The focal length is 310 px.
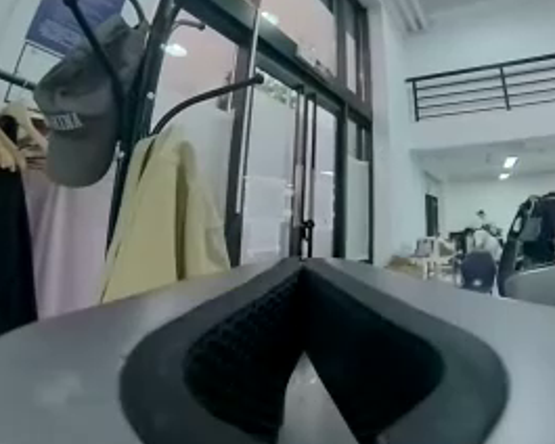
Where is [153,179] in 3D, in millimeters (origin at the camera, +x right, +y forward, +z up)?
(-143, 357, 44)

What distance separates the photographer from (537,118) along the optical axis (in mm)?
3704

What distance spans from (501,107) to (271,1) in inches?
157.10

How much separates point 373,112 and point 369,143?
0.463m

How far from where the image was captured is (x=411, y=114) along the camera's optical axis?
15.713ft

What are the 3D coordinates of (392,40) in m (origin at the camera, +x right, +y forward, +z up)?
(1.847, 4.187, 2.746)

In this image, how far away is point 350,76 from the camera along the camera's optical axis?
146.04 inches

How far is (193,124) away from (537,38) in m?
5.358

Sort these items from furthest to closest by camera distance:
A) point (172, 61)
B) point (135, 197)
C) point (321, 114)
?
point (321, 114), point (172, 61), point (135, 197)

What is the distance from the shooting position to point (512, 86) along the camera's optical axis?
3.872 meters

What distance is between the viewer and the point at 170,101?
5.360 ft

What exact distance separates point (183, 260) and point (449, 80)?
18.036ft

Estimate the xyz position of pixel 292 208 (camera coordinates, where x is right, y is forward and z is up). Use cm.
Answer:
(12.1, 267.2, 10.9)

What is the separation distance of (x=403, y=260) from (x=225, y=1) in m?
3.223

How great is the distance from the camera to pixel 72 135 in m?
0.408

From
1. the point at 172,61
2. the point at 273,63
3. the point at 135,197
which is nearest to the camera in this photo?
the point at 135,197

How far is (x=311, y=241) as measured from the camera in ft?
9.296

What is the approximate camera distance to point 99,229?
93.8cm

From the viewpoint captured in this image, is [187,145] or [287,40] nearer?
[187,145]

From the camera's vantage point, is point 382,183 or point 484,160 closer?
point 382,183

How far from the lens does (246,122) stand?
2039mm

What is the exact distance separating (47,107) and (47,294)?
721 millimetres
